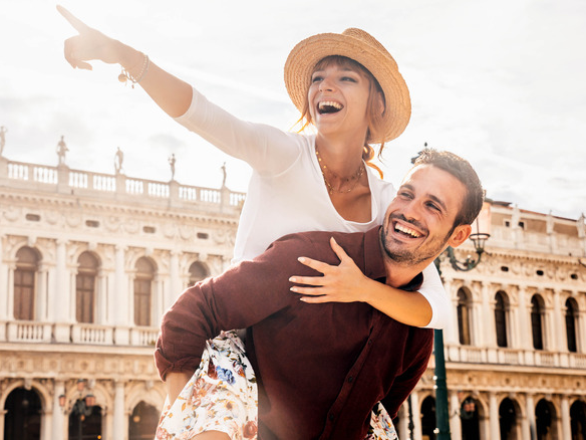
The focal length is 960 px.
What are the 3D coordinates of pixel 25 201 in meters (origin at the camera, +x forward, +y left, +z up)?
(23.37, 6.51, 0.45)

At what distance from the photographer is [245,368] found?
7.74 feet

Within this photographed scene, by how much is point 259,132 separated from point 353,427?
2.60 feet

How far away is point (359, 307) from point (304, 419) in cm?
31

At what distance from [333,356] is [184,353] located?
1.28 ft

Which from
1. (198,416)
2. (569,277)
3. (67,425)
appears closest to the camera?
(198,416)

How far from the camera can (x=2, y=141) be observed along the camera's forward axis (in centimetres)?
2375

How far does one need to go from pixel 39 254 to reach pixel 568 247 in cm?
1793

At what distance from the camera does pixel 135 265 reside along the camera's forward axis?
992 inches

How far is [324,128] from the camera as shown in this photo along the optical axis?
8.74 ft

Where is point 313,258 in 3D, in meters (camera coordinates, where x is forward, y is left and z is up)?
(2.41, -0.05, -0.10)

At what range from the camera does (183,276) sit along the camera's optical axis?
25635 millimetres

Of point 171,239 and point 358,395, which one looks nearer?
point 358,395

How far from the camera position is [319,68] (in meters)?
2.77

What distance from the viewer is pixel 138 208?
81.6 feet

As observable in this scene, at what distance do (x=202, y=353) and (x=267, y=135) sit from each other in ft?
1.97

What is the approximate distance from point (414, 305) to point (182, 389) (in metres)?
0.64

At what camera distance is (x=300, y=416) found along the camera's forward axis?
2398 mm

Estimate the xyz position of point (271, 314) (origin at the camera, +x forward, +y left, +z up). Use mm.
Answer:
(2389, 54, -237)

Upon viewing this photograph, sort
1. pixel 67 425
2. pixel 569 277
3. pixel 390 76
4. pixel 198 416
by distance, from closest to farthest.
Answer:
pixel 198 416, pixel 390 76, pixel 67 425, pixel 569 277

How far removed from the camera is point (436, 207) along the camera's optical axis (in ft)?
8.22

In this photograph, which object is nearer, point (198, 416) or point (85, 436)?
point (198, 416)

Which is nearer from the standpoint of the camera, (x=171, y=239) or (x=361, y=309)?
(x=361, y=309)
